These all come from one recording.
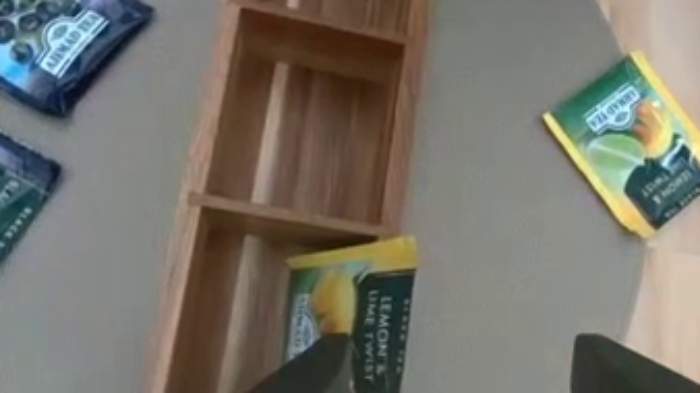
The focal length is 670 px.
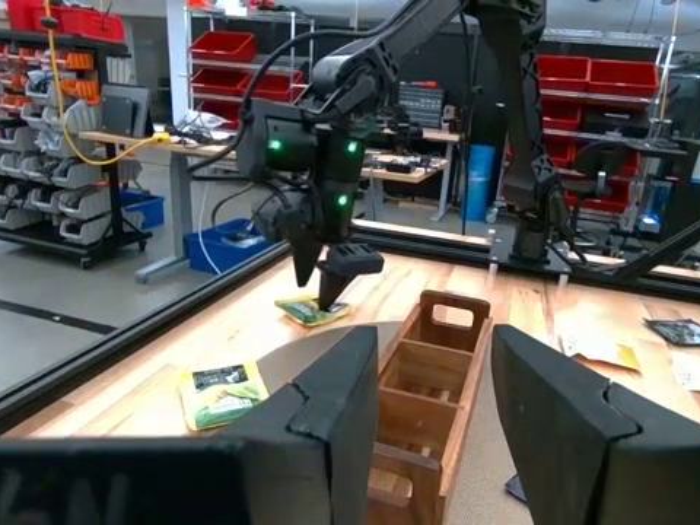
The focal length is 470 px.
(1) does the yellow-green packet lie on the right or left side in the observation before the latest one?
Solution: right
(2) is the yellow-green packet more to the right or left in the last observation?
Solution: left
